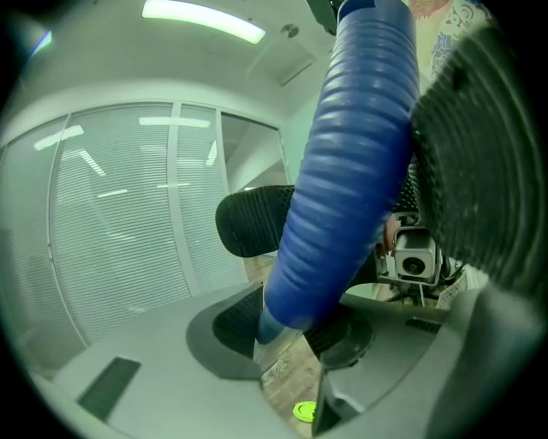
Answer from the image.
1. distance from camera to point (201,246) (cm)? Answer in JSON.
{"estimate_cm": 99.5}
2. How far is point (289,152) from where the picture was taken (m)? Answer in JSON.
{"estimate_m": 1.713}
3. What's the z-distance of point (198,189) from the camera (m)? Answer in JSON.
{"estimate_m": 1.028}
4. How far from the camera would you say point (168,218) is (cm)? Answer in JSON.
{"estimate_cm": 85.4}
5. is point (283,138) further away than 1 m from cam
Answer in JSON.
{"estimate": true}
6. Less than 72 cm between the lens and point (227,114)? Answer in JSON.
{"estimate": false}
